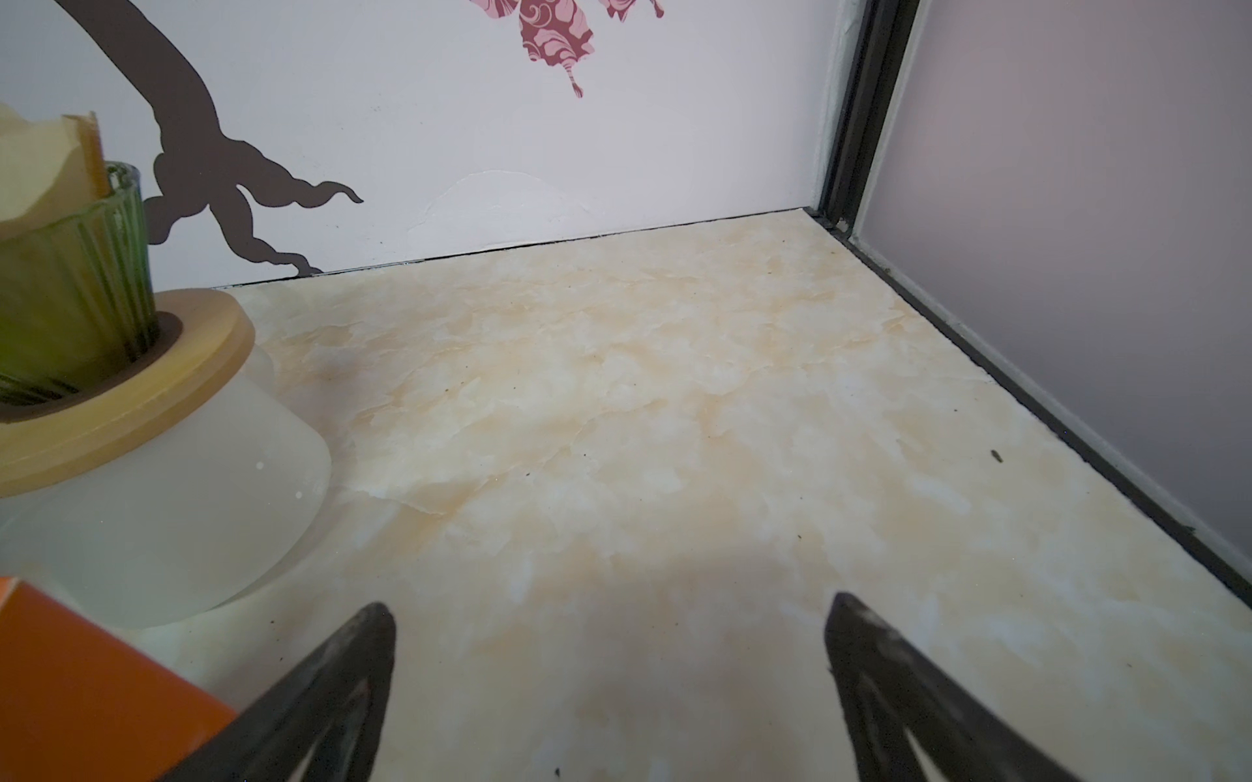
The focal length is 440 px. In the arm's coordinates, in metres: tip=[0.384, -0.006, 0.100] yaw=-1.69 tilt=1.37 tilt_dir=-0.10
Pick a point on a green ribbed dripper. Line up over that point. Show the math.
Green ribbed dripper: pixel (89, 324)
Spot straight below the gripper: (625, 745)
Gap right in the image ≈ -0.166 m
Gap up in the image ≈ 0.081 m
Image right, in the arm's axes = (cos(yaw), sin(yaw)) = (cos(-1.69), sin(-1.69)) = (-0.119, -0.993)
Image up, in the arm's axes = (-sin(yaw), cos(yaw)) = (0.993, -0.119)
Move = gap right * image right + gap up * image up = -0.166 * (-0.119, -0.993) + 0.081 * (0.993, -0.119) = (0.100, 0.155) m
New position = tip + move = (0.384, -0.006) + (0.100, 0.155) = (0.484, 0.149) m
Length of the move = sqrt(0.100^2 + 0.155^2) = 0.184 m
Lined up before the move (within 0.02 m)? 0.184 >= 0.02, so no
